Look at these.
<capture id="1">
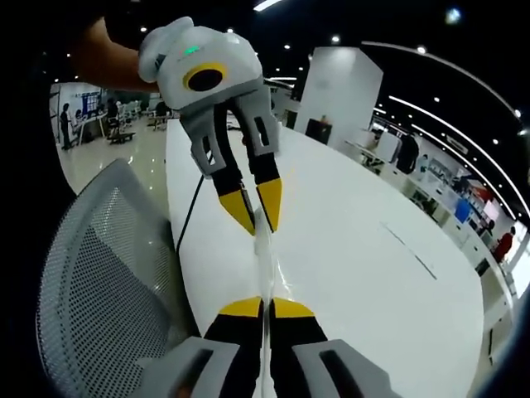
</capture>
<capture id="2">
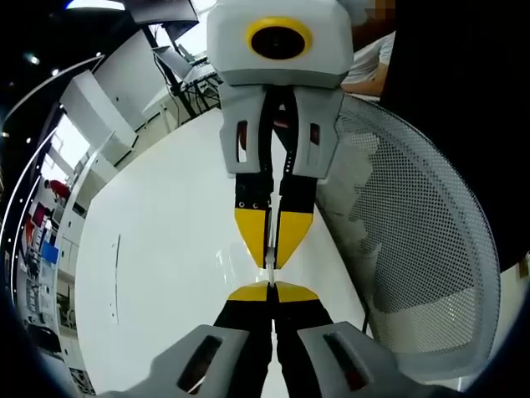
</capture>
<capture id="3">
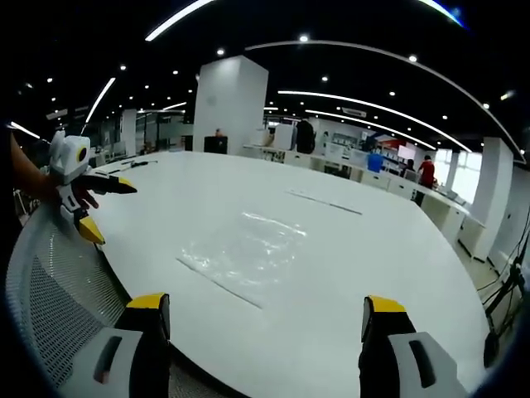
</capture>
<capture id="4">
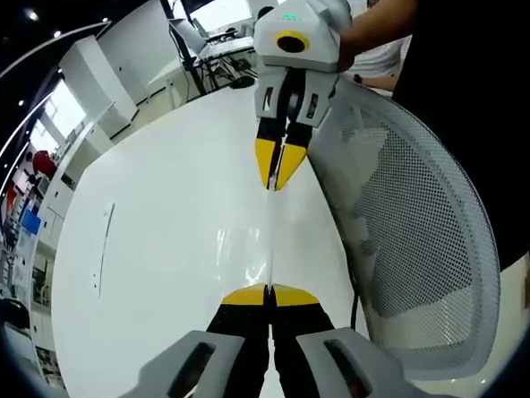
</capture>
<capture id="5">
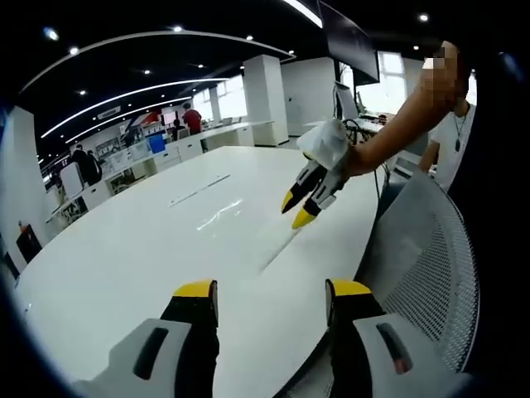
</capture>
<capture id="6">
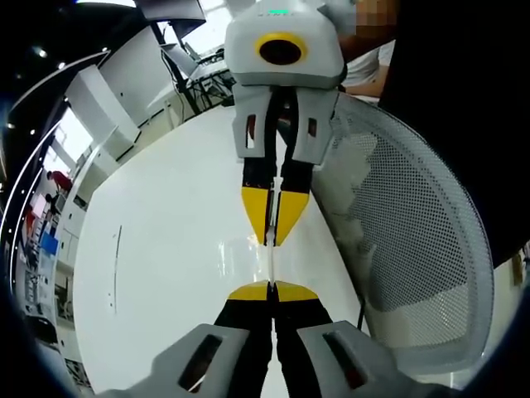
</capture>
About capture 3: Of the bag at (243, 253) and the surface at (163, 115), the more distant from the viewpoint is the surface at (163, 115).
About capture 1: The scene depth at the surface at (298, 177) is 631 millimetres.
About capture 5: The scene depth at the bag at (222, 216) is 463 millimetres.
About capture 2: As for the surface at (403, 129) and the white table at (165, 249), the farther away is the white table at (165, 249).
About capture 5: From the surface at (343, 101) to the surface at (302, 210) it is 823 millimetres.
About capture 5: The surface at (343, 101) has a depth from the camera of 807 millimetres.
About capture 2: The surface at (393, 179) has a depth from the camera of 184 millimetres.
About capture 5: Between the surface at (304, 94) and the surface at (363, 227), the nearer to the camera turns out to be the surface at (363, 227).
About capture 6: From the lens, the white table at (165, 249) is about 332 millimetres away.
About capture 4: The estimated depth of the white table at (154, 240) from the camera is 350 millimetres.
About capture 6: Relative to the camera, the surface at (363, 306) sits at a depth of 207 millimetres.
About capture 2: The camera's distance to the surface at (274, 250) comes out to 129 millimetres.
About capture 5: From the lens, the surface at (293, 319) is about 205 millimetres away.
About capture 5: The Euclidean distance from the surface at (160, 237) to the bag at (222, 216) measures 185 millimetres.
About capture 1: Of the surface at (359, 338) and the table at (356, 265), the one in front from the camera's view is the surface at (359, 338).
